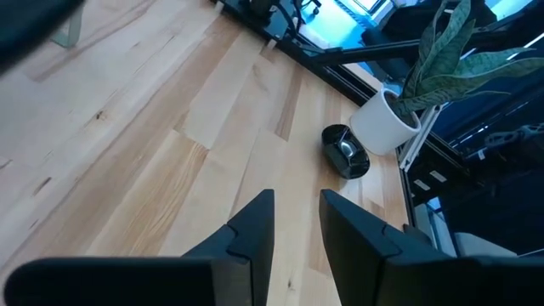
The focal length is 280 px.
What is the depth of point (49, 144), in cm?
21.2
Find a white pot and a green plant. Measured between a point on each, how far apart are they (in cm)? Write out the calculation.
White pot: at (380, 130), depth ≈ 45.4 cm
Green plant: at (444, 79), depth ≈ 38.3 cm
Gap in the image plane ≈ 9.1 cm
Depth gap = 45.4 - 38.3 = 7.1 cm
Distance = √(gap in the image plane² + depth gap²) = √(9.1² + 7.1²) = 11.5 cm
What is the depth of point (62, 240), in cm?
18.4
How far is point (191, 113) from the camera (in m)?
0.308
